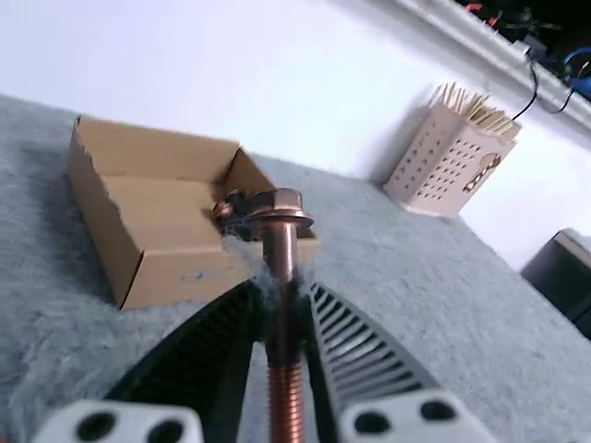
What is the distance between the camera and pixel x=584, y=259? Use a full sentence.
Pixel x=584, y=259 is at a depth of 1081 mm.
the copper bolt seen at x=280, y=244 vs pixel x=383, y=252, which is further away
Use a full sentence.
Depth comparison of the copper bolt seen at x=280, y=244 and pixel x=383, y=252: the farther is pixel x=383, y=252.
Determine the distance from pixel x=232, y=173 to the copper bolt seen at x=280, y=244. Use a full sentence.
A string stretched from pixel x=232, y=173 to the copper bolt seen at x=280, y=244 would measure 325 mm.
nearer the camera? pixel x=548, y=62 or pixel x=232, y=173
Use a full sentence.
Of pixel x=548, y=62 and pixel x=232, y=173, nearest the camera position is pixel x=232, y=173.
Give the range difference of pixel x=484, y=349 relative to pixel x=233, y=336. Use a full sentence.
Seen from the camera, pixel x=484, y=349 lies further off than pixel x=233, y=336 by about 318 mm.
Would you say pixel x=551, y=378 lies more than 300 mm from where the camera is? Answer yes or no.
Yes.
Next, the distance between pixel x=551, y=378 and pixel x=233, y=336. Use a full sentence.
The vector from pixel x=551, y=378 to pixel x=233, y=336 has a length of 458 mm.
